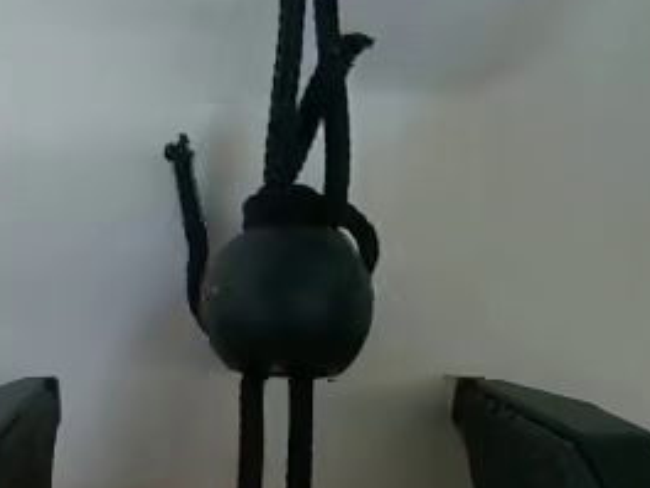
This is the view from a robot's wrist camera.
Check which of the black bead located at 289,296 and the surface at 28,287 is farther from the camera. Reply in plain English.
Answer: Between the black bead located at 289,296 and the surface at 28,287, the more distant from the lens is the surface at 28,287.
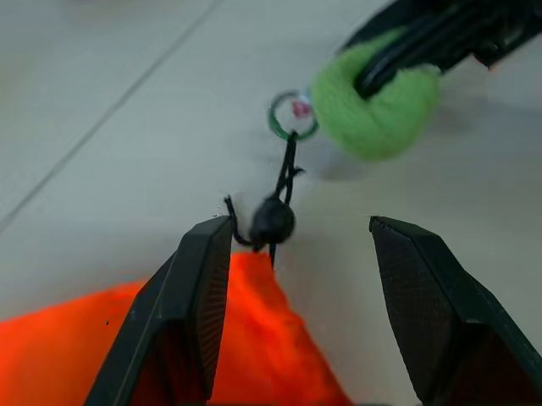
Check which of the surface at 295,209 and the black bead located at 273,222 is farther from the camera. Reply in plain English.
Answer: Between the surface at 295,209 and the black bead located at 273,222, the more distant from the lens is the surface at 295,209.
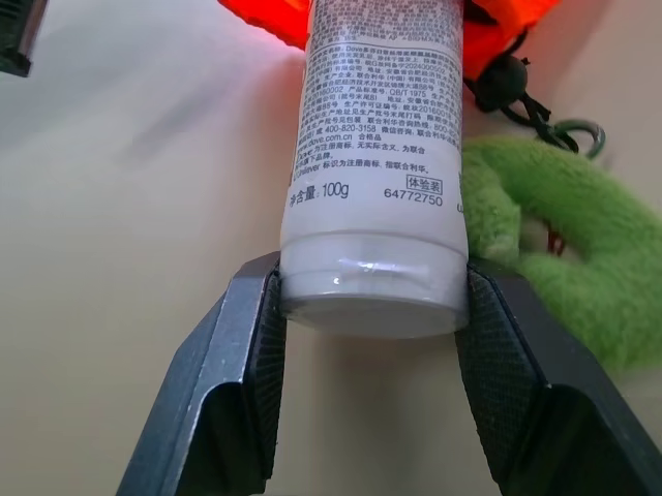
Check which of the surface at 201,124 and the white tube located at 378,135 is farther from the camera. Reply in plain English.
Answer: Between the surface at 201,124 and the white tube located at 378,135, the more distant from the lens is the surface at 201,124.
